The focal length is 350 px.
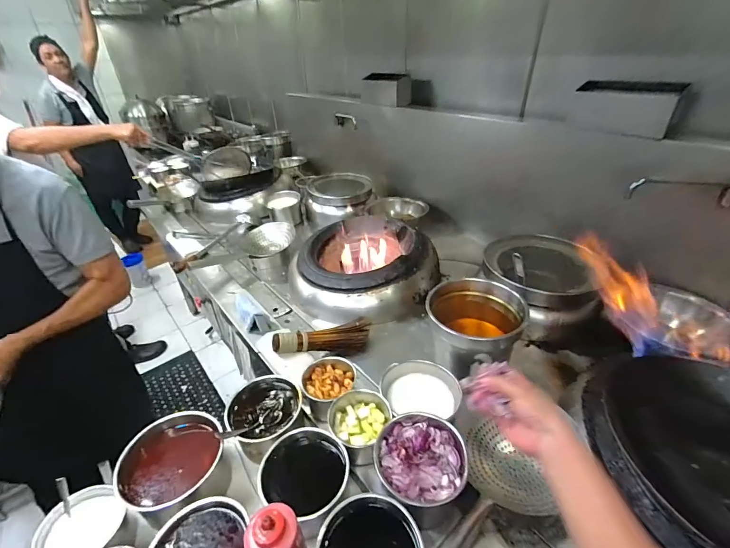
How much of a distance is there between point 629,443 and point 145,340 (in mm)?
2494

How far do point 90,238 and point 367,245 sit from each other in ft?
2.887

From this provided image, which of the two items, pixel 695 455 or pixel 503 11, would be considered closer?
pixel 695 455

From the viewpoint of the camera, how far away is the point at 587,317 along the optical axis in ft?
3.168

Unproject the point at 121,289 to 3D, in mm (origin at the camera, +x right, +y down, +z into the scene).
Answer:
(-650, 43, 925)

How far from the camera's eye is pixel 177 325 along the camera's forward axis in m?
2.387

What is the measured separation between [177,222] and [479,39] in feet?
5.683

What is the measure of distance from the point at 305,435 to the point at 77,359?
2.521ft

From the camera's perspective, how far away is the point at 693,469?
599 millimetres

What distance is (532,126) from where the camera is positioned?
4.511 ft

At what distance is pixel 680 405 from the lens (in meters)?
0.711

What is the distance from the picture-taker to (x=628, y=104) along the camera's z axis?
1130mm

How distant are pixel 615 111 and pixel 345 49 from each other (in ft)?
5.351

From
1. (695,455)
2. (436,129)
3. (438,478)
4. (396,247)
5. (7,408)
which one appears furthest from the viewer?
(436,129)

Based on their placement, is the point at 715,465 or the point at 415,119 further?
the point at 415,119

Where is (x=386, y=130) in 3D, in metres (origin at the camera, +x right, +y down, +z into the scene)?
(0.127, -0.846, 2.043)

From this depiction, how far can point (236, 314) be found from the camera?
108.0 cm

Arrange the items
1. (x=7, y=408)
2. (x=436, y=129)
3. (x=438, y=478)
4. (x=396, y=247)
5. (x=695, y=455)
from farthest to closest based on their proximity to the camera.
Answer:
(x=436, y=129) > (x=396, y=247) > (x=7, y=408) > (x=695, y=455) > (x=438, y=478)

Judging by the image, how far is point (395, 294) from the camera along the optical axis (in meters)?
1.114

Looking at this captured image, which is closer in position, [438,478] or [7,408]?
[438,478]

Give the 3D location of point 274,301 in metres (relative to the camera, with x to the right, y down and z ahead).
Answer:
(-0.319, 0.098, 1.213)

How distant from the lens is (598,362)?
3.035ft

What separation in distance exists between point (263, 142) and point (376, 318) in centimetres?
203.9
